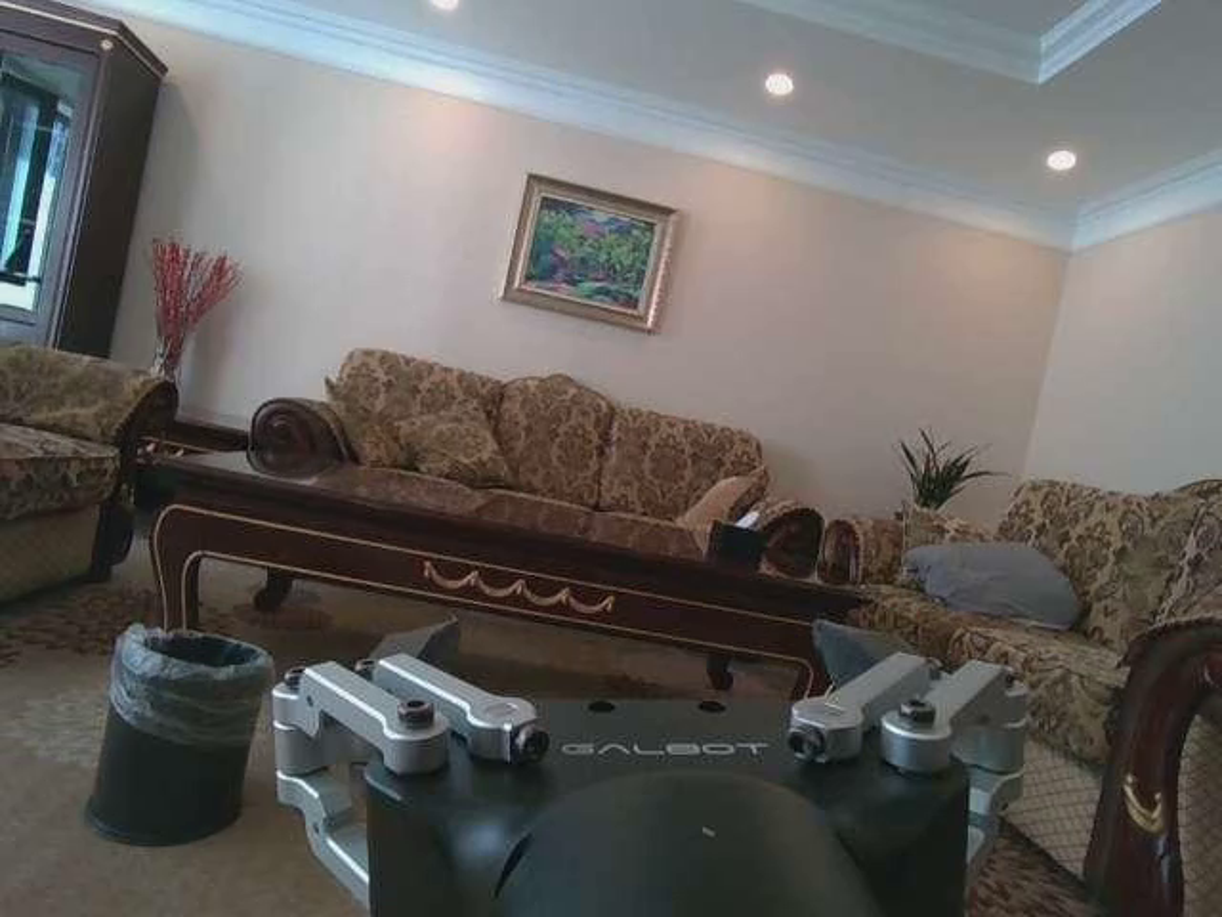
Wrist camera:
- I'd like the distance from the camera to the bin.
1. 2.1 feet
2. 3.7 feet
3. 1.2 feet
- 2
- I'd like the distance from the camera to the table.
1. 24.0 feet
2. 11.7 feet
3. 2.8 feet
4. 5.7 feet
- 4
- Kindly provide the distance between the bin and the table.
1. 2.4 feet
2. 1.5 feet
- 1
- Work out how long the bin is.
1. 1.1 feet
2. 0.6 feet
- 1
